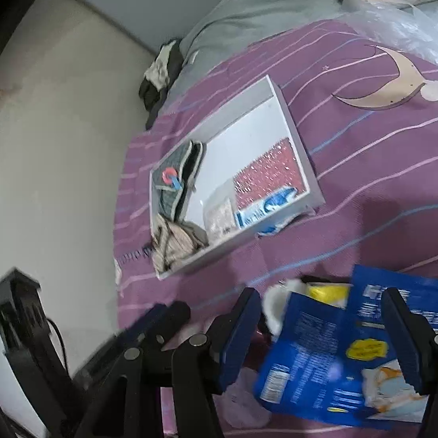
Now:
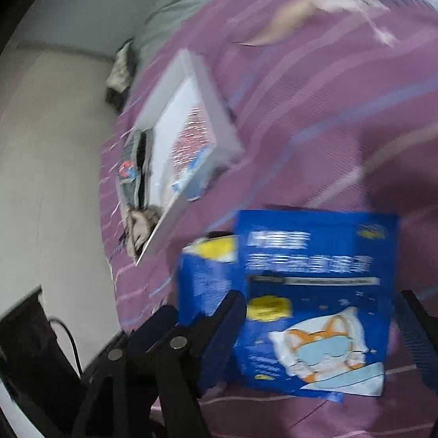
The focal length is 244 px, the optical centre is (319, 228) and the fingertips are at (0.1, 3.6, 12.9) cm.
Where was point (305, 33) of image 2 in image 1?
[400, 110]
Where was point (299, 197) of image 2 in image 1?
[394, 260]
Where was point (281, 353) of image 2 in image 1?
[367, 388]
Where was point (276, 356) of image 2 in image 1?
[362, 390]
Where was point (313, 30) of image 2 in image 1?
[407, 110]
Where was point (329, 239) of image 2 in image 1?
[421, 298]
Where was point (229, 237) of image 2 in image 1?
[339, 285]
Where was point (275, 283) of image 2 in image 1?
[377, 329]
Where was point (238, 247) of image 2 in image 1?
[349, 295]
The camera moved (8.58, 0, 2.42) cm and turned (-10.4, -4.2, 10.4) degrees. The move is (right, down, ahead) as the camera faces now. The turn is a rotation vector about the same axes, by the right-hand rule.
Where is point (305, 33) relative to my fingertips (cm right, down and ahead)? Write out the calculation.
In image 1: (400, 110)
Lens distortion: too large to triangulate
Depth by eye ≈ 16.1 cm
Right of the camera ≈ -1.2 cm
Down from the camera ≈ -16.9 cm
Offset = (right, down, depth) - fingertips = (-1.2, -16.9, 16.1) - (0.1, 3.6, 12.9) = (-1.3, -20.5, 3.2) cm
Between the fingers? no
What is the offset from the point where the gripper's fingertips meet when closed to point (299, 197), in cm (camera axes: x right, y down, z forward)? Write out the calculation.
In image 1: (394, 260)
Lens distortion: small
Without the rotation = (394, 260) rotated by (10.4, 4.2, -10.4) degrees = (414, 200)
Disparity in x = 414 - 299 = 115 px
Pixels from centre = 414 - 319 = 95 px
Depth = (focal length × move right - pixels from centre × move ahead) / disparity = (244 × 8.58 - 95 × 2.42) / 115 = (2093.52 - 229.9) / 115 = 1863.62 / 115 = 16.2 cm
Right of the camera = (x - centre x) × depth / focal length = (299 - 319) × 16.2 / 244 = -1.3 cm
Down from the camera = (y - centre y) × depth / focal length = (197 - 228) × 16.2 / 244 = -2.1 cm
Offset = (right, down, depth) - fingertips = (-1.3, -2.1, 16.2) - (0.1, 3.6, 12.9) = (-1.4, -5.7, 3.3) cm
Between the fingers? no
